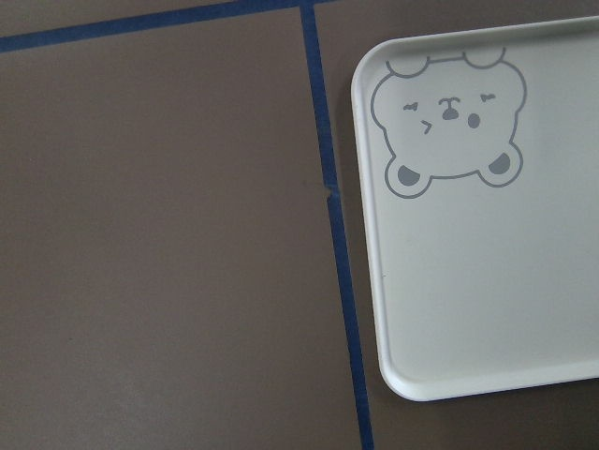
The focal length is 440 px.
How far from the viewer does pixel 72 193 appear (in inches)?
12.48

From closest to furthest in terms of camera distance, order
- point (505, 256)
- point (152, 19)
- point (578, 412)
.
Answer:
point (152, 19) < point (505, 256) < point (578, 412)

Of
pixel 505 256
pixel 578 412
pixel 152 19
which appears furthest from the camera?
pixel 578 412

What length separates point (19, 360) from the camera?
33.3 cm

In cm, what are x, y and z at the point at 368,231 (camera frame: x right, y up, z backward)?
(5.0, -0.3, -32.1)

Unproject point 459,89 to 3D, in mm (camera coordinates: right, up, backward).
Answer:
(114, 99, -311)

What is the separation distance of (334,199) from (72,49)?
0.697 ft

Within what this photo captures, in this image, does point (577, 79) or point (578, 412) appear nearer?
point (577, 79)

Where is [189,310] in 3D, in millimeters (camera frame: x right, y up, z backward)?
(-84, -63, -331)

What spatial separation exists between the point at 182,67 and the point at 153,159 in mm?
68

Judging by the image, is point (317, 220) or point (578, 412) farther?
point (578, 412)

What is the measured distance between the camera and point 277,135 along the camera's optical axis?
0.315 meters

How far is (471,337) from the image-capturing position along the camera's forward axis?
338 millimetres

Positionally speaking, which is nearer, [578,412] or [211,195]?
[211,195]

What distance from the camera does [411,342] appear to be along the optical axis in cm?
33.6

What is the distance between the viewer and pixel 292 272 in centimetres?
32.9

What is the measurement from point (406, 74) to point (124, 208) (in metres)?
0.225

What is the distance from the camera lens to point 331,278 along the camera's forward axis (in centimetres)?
33.0

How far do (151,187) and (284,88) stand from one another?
121 millimetres

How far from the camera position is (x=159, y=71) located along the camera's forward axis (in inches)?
12.07

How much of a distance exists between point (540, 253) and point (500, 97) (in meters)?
0.121

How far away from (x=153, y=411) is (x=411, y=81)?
317 millimetres

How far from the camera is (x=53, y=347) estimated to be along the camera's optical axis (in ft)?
1.091
